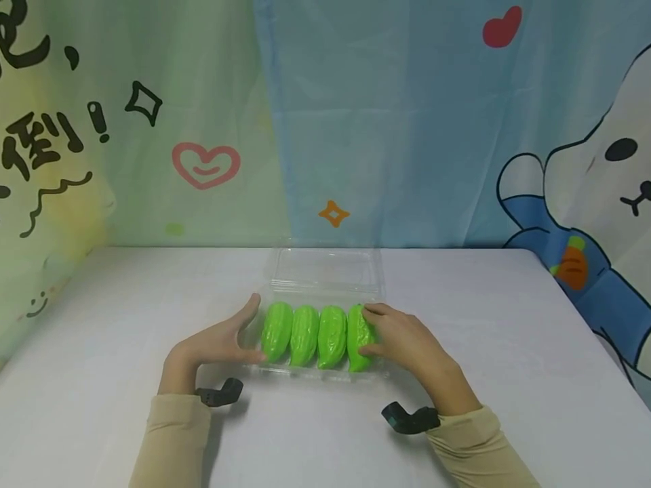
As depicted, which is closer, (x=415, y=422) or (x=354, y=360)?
(x=415, y=422)

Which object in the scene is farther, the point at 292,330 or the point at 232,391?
the point at 292,330

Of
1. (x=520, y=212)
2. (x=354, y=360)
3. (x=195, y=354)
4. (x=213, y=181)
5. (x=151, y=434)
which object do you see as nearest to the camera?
(x=151, y=434)

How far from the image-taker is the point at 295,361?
1.671 feet

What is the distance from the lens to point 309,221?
0.716m

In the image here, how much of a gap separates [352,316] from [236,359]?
0.202m

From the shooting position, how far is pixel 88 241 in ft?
2.261

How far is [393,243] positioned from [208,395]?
1.613ft

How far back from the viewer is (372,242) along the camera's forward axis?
29.12 inches

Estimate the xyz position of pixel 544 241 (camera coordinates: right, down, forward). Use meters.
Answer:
(0.411, -0.006, 0.680)

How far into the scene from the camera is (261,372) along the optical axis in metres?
0.527

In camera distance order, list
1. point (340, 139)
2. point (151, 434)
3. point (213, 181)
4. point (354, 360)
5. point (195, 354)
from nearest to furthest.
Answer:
1. point (151, 434)
2. point (195, 354)
3. point (354, 360)
4. point (340, 139)
5. point (213, 181)

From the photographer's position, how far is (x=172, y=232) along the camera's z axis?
0.740 m

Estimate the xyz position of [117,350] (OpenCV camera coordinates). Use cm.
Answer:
(-35.7, 20.5, 54.4)

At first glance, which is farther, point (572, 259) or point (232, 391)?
point (572, 259)

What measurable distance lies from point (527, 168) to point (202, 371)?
691 mm

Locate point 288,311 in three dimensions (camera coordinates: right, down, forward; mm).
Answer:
(-63, 130, 569)

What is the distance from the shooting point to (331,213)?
694mm

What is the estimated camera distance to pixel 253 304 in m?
0.547

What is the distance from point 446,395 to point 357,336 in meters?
0.166

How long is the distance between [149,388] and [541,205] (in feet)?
2.466

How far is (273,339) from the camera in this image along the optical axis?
0.525 meters

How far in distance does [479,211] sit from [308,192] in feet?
1.151
